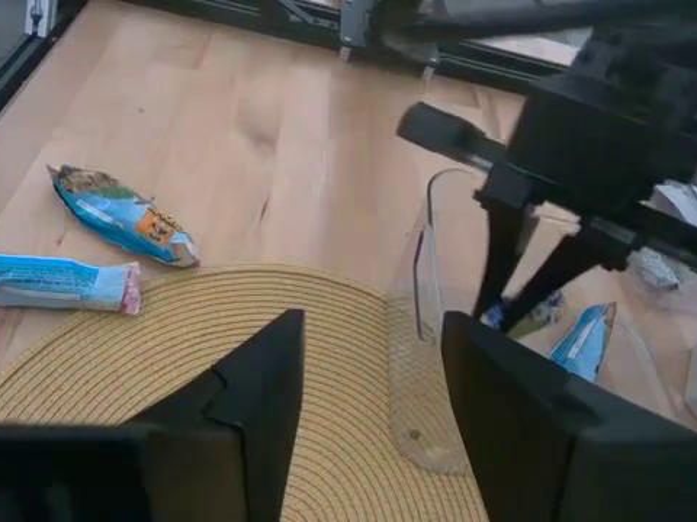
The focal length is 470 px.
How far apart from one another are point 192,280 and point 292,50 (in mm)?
353

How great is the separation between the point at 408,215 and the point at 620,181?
0.763ft

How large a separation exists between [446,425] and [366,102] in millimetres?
361

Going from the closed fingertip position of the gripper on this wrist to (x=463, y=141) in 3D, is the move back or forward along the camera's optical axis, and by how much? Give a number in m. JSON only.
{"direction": "forward", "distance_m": 0.143}

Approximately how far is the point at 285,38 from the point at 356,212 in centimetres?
28.7

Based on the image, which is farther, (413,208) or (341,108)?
(341,108)

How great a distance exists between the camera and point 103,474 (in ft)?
0.109

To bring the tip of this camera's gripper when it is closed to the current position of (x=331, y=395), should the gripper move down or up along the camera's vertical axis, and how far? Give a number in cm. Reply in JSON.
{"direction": "down", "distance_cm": 6.9}

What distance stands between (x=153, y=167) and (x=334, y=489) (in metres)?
0.287

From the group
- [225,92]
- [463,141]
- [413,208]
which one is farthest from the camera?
[225,92]

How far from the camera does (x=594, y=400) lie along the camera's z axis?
6.7 cm

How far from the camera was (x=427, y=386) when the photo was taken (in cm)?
32.5

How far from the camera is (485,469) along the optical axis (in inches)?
3.43

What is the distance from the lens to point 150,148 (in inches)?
15.67

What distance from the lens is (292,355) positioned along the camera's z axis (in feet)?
0.273

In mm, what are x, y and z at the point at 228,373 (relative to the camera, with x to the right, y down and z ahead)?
(-18, 17, 71)

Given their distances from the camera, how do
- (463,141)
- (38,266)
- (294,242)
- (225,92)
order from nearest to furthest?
(463,141) < (38,266) < (294,242) < (225,92)

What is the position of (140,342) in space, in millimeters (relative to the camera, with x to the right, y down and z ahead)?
(-132, 52, 290)

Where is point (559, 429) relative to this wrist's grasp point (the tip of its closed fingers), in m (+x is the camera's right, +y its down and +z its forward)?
(0.023, 0.005, -0.045)

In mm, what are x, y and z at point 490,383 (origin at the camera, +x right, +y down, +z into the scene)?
(25, 22, 83)

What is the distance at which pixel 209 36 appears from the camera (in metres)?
0.529

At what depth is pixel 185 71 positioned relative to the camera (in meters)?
0.478

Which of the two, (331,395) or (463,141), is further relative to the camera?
(331,395)

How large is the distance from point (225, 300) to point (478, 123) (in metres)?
0.382

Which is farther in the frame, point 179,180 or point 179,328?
point 179,180

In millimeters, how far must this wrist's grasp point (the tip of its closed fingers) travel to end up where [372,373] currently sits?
220

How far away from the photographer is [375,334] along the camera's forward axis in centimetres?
34.2
